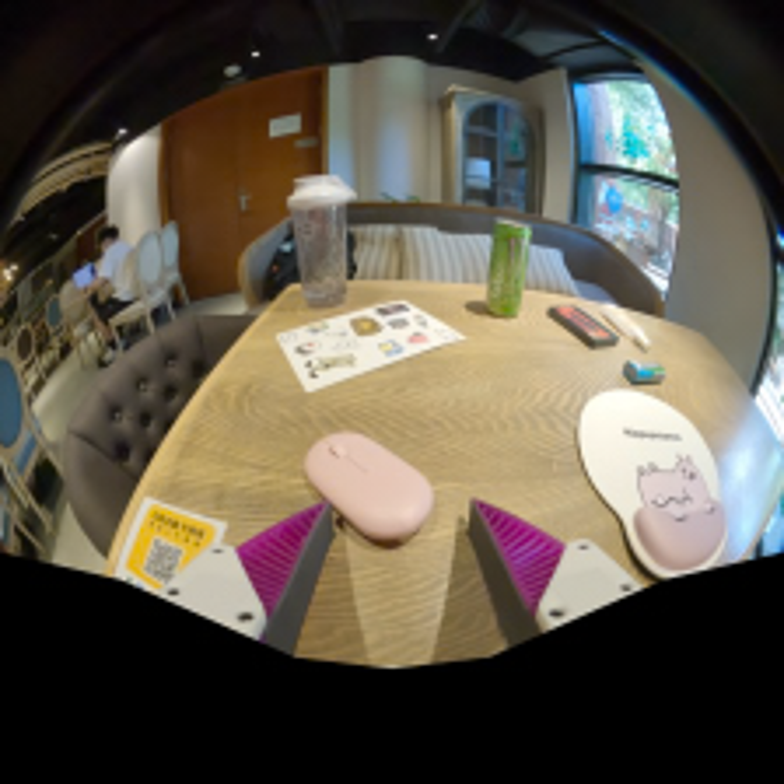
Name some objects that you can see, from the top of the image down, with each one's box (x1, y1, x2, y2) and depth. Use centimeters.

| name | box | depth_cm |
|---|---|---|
| clear plastic tumbler | [287, 175, 357, 308] | 36.6 |
| green can | [486, 220, 532, 318] | 38.5 |
| white chair | [161, 220, 189, 304] | 203.4 |
| striped cushion | [350, 224, 402, 280] | 124.0 |
| striped cushion | [399, 228, 578, 298] | 113.6 |
| white sticker sheet | [276, 301, 466, 392] | 36.8 |
| white pen | [602, 304, 651, 350] | 46.9 |
| blue battery | [623, 360, 665, 385] | 30.9 |
| pink computer mouse | [304, 434, 434, 542] | 19.2 |

